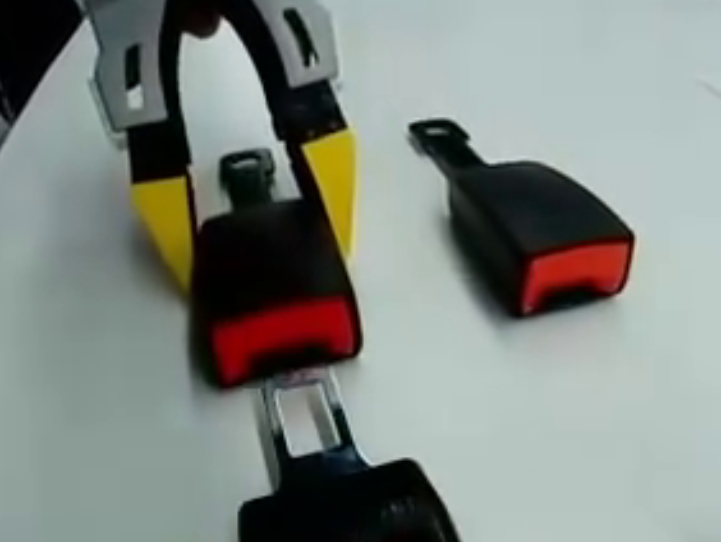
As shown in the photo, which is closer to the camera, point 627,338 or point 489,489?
point 489,489

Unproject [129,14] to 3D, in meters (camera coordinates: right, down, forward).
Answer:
(-0.084, -0.099, 0.173)

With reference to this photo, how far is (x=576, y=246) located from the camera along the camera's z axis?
17.7 cm

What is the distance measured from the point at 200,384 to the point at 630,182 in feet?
0.785

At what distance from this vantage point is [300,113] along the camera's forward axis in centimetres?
20.2

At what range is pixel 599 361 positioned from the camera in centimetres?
17.6

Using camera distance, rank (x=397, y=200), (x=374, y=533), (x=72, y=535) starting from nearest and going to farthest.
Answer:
(x=374, y=533), (x=72, y=535), (x=397, y=200)

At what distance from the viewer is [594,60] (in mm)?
431

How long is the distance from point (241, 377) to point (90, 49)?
0.608 m

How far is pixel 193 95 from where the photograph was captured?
394 mm

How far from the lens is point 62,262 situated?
238 mm

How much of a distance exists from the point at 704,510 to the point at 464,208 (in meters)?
0.144

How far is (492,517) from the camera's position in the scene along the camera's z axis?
0.441 ft

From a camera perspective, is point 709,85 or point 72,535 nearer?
point 72,535

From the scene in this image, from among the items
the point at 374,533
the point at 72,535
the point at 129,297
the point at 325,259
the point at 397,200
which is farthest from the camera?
the point at 397,200

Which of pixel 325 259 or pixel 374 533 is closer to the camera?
pixel 374 533

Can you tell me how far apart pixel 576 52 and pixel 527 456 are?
420mm

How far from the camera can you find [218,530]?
5.27 inches

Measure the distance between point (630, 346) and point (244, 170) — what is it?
0.645 ft

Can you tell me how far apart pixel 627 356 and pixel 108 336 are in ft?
0.644

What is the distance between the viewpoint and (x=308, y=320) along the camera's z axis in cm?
16.2

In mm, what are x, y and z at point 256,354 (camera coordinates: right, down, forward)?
(-32, 25, 162)

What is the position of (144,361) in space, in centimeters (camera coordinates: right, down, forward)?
(-7.9, 3.2, 18.4)
